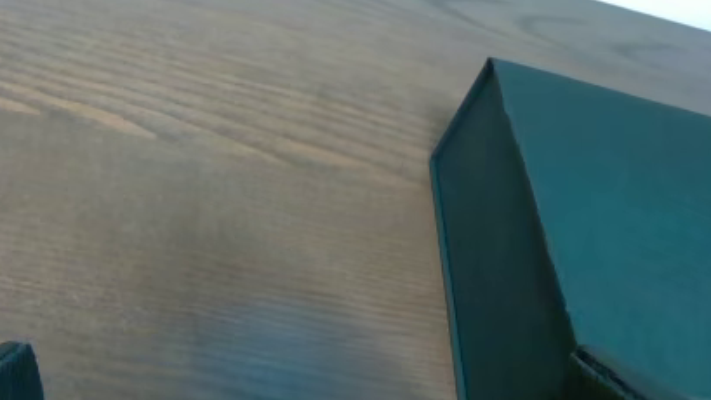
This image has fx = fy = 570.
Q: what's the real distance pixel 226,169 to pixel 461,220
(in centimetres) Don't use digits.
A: thirteen centimetres
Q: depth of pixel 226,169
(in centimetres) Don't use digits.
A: thirty centimetres
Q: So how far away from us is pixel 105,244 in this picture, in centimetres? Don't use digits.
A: twenty-five centimetres
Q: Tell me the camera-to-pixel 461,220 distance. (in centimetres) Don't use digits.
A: thirty-one centimetres
